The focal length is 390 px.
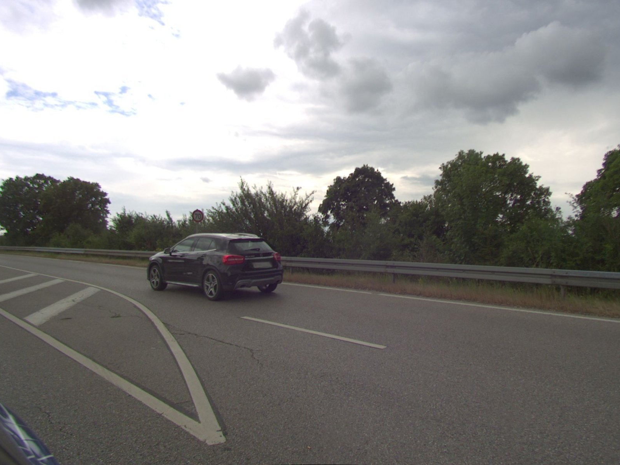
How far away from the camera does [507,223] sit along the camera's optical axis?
34.5 feet

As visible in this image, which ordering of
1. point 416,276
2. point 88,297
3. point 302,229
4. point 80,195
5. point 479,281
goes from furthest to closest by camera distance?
point 80,195 → point 302,229 → point 416,276 → point 479,281 → point 88,297

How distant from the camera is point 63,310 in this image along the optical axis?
7958 millimetres

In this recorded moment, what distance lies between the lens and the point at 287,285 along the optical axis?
24.3 feet

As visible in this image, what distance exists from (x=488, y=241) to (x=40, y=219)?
5590 centimetres

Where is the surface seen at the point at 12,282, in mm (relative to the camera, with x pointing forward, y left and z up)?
(13427, 10063, -1646)

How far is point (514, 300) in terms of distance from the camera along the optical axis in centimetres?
781

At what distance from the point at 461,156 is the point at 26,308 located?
31327mm

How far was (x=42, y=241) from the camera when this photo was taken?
4619 centimetres

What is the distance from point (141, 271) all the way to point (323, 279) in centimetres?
1171

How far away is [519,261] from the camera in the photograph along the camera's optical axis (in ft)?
31.9

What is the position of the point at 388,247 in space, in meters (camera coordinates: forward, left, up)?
(13.35, -2.73, -0.49)

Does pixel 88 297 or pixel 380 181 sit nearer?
pixel 88 297

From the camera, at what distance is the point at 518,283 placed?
964 centimetres

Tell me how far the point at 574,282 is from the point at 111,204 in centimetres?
5134

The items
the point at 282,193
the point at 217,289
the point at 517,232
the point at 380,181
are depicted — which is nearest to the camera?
the point at 217,289

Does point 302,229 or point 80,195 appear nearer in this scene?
point 302,229

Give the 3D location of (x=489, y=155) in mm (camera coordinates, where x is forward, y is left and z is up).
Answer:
(33356, -15759, 6533)

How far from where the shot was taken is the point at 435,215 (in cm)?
3295

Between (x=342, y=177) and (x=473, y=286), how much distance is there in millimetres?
31965

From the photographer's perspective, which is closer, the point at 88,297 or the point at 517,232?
the point at 88,297

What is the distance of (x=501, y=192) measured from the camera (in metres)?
10.6

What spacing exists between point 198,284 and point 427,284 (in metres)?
5.70
